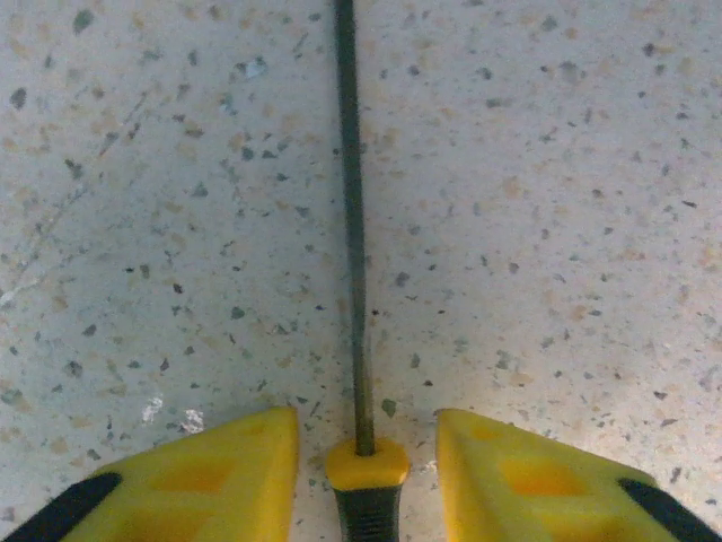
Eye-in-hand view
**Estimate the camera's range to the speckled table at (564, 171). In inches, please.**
3.6 inches

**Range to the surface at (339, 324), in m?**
0.093 meters

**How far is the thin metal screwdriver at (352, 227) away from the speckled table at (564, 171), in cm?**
4.6 centimeters

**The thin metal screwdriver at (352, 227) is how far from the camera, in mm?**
89 millimeters

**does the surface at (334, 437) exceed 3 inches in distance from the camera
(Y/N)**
Y

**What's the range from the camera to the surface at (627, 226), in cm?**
9.4 centimeters

